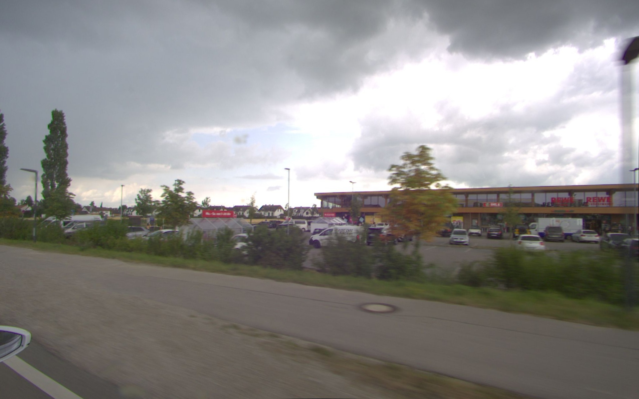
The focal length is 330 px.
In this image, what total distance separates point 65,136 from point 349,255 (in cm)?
5786

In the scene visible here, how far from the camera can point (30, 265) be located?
1013 centimetres

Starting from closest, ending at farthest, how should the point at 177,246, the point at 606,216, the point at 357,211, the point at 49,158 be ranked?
the point at 177,246 → the point at 357,211 → the point at 49,158 → the point at 606,216

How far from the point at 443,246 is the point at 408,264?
21.0m

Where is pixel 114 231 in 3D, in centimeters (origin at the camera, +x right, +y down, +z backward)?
(-1227, 149, -1949)

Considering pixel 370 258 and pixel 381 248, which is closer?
pixel 370 258

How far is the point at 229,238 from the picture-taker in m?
17.1

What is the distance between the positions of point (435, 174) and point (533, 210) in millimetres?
52004

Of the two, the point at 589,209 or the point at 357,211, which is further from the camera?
the point at 589,209

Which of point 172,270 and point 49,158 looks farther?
point 49,158

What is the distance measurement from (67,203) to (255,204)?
807 inches

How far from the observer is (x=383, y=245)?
12990 millimetres

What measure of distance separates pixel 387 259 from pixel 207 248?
9.00 m

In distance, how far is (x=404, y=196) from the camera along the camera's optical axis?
11939 mm

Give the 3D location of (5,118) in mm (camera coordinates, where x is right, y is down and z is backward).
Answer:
(-43434, -11589, -45198)

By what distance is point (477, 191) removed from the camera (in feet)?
215

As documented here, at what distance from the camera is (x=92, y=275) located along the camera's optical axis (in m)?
8.66

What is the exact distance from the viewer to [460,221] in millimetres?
61404

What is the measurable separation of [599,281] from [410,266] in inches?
187

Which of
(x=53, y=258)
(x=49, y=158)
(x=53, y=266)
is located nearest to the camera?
(x=53, y=266)

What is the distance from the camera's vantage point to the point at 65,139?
1991 inches

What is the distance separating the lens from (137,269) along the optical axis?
9.86 meters

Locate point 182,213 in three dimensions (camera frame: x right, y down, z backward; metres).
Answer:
(-8.32, 0.46, -19.84)
